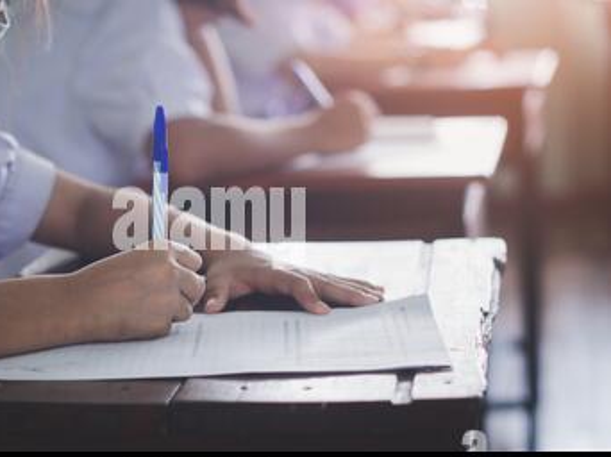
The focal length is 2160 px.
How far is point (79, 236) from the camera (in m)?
1.936
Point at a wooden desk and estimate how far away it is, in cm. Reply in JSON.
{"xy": [236, 395], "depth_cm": 145.1}
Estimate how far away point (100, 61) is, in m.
2.506
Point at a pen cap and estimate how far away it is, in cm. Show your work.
Position in the image: (161, 140)
Edge pixels: (159, 106), (161, 170)
Size in pixels = sqrt((161 - 159)^2 + (170 - 106)^2) = 64 px
Real size ≈ 4.8 cm
Distance from the camera = focal length * real size / size in pixels = 2160 * 4.8 / 64 = 162.0 cm
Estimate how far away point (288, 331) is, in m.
1.609
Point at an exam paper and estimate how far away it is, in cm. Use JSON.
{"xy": [249, 347], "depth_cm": 156.4}
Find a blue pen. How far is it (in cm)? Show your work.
Position in the image: (161, 175)
Edge pixels: (159, 106), (161, 240)
Size in pixels = sqrt((161 - 159)^2 + (240 - 106)^2) = 134 px
Real size ≈ 10.0 cm
Distance from the camera = focal length * real size / size in pixels = 2160 * 10.0 / 134 = 161.2 cm
